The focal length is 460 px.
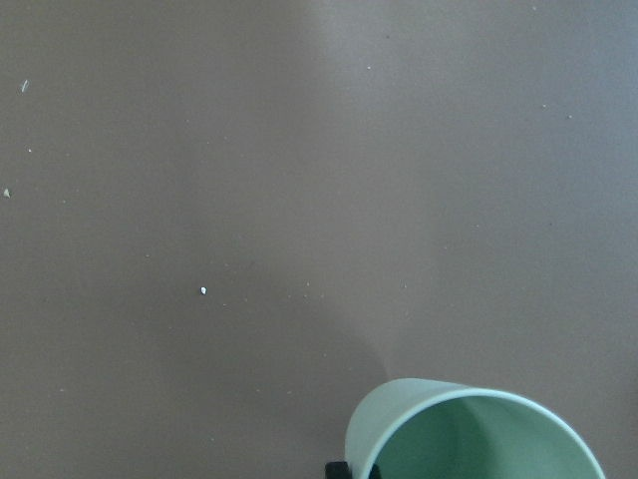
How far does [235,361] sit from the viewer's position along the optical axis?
0.793 feet

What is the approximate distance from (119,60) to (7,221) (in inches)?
4.16

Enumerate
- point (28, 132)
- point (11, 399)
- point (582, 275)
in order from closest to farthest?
point (11, 399), point (28, 132), point (582, 275)

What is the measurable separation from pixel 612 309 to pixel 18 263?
32.8 centimetres

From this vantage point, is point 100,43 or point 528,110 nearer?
point 100,43

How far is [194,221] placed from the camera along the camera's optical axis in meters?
0.250

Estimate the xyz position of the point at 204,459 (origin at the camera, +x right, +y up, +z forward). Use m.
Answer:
(-0.058, -0.109, 0.233)

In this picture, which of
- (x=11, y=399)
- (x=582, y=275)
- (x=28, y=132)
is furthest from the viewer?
(x=582, y=275)

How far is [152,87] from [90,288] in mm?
115

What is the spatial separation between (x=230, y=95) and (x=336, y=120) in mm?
62

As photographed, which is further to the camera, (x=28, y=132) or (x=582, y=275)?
(x=582, y=275)

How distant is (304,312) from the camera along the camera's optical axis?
24.9 cm

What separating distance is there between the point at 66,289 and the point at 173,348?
0.063 meters

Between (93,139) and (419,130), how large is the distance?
0.599ft

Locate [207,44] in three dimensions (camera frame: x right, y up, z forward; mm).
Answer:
(-64, 114, 266)

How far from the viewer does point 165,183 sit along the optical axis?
0.827 feet

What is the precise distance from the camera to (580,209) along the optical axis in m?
0.276

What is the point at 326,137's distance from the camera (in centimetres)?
26.5

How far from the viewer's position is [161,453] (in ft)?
0.759

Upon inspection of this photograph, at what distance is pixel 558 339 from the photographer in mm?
262

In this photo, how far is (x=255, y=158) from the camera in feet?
0.850

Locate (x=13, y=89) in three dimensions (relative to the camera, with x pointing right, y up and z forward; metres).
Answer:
(-0.167, 0.083, 0.251)

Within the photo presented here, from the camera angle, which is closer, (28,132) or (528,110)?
(28,132)
